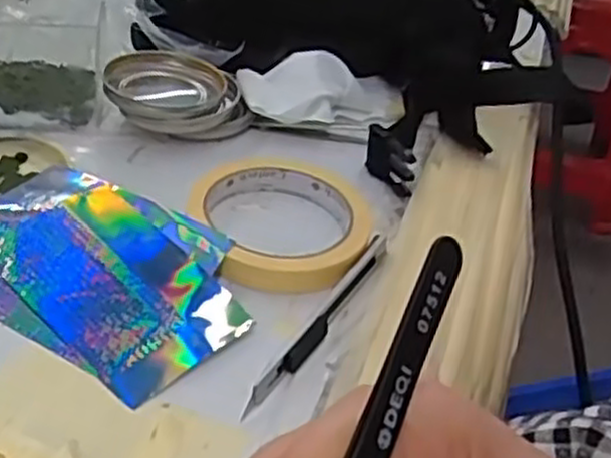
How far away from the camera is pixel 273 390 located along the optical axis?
0.35 meters

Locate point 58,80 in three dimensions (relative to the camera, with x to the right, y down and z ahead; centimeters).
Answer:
(-17.0, -10.3, 52.4)

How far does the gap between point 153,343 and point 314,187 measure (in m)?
0.15

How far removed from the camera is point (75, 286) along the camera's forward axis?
37.0cm

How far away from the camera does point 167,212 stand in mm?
416

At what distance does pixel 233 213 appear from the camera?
0.45 m

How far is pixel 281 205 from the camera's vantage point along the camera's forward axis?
1.523 ft

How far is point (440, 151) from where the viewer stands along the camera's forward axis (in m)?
0.52

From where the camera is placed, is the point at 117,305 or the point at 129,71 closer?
the point at 117,305

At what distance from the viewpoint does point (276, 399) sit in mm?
344

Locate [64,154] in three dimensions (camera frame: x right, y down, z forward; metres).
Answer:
(-0.145, -0.045, 0.459)

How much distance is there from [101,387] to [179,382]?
3.4 centimetres

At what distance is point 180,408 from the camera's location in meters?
0.33

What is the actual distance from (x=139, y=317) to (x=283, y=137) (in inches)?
7.80

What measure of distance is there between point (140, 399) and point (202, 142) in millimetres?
213

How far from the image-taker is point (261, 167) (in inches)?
18.13

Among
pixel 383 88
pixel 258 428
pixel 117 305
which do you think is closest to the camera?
pixel 258 428

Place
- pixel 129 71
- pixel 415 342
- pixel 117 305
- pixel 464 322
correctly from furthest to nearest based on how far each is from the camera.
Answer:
pixel 129 71, pixel 464 322, pixel 117 305, pixel 415 342

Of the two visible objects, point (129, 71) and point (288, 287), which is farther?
point (129, 71)

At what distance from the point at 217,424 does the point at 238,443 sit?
12 millimetres

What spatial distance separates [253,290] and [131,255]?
0.207 feet

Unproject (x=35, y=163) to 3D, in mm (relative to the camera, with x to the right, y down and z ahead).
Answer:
(-161, -39, 454)
